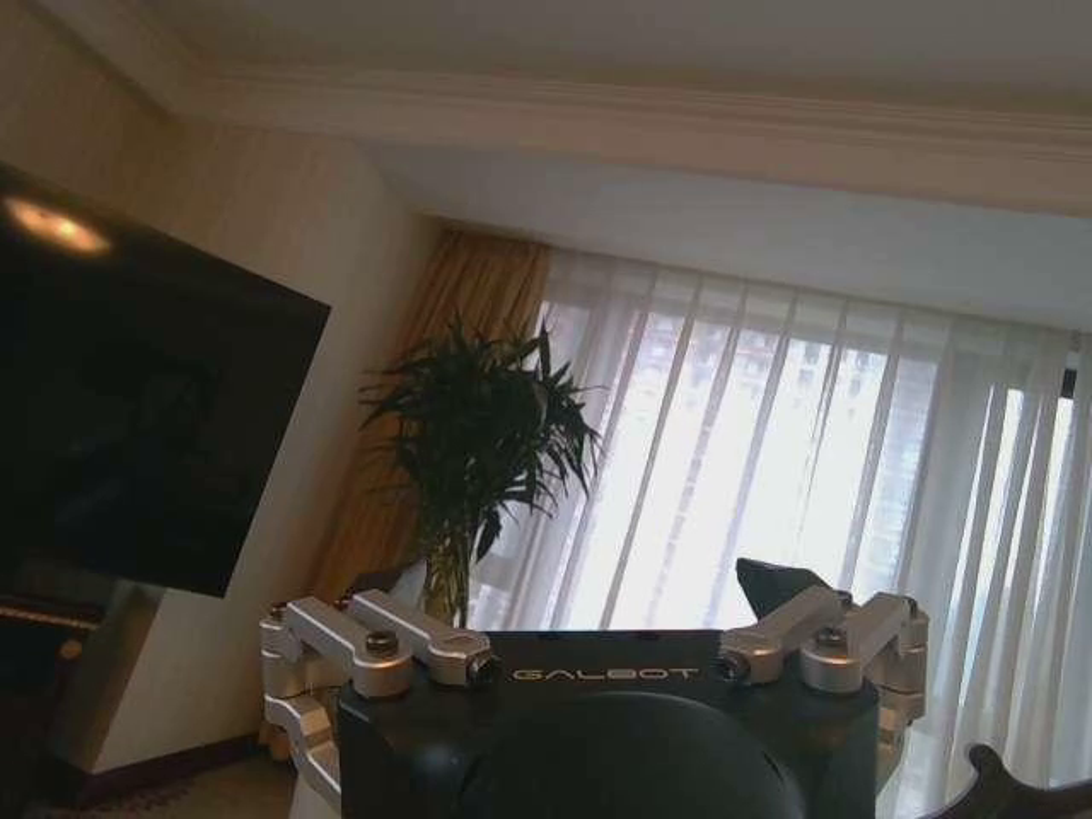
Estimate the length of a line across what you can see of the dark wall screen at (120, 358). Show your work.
Actual size ≈ 88.9 cm
Edges: (45, 562), (166, 235)
Size in the image = √((166 − 45)² + (562 − 235)²) = 349 px
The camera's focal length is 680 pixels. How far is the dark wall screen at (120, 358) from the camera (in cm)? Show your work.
Distance = focal length × actual size / size in the image = 680 × 88.9 / 349 = 173.2 cm
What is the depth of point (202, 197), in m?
2.404
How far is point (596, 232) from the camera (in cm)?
251.4
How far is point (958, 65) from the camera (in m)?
1.565
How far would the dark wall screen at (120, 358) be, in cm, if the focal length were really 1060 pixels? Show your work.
Distance = focal length × actual size / size in the image = 1060 × 88.9 / 349 = 270.0 cm
